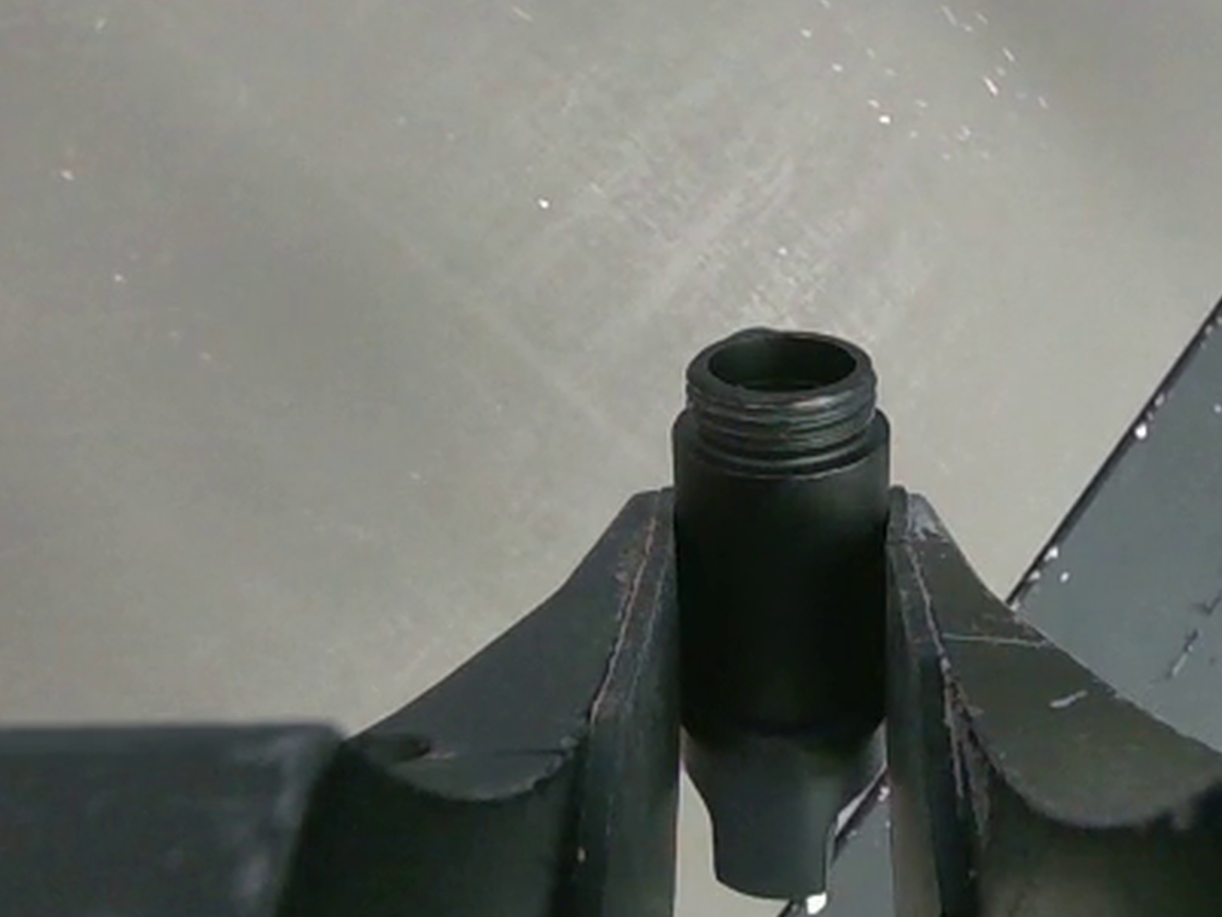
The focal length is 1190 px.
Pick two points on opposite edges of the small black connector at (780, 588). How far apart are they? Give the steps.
Physical size ≈ 6.8 cm
Edge pixels: (780, 330), (780, 897)
Apparent size = 897 − 330 = 567 px
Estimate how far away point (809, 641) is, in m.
0.13
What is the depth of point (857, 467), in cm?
12.4
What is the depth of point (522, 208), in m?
0.33
